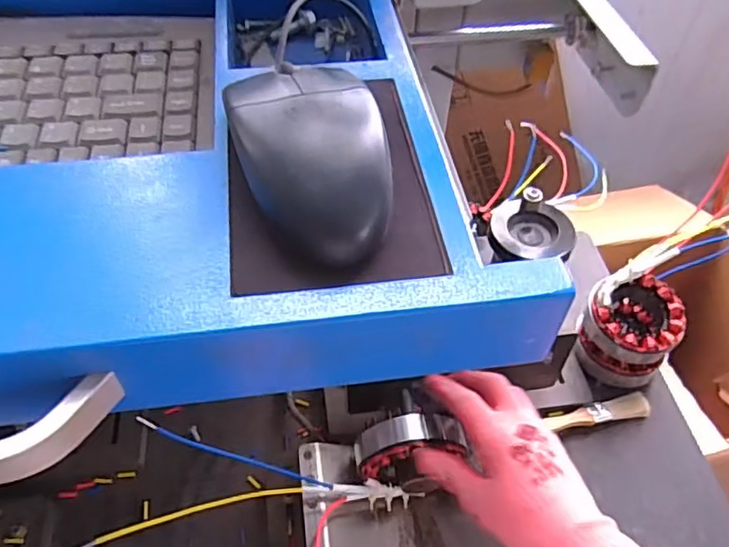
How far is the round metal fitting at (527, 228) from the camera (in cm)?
44.1
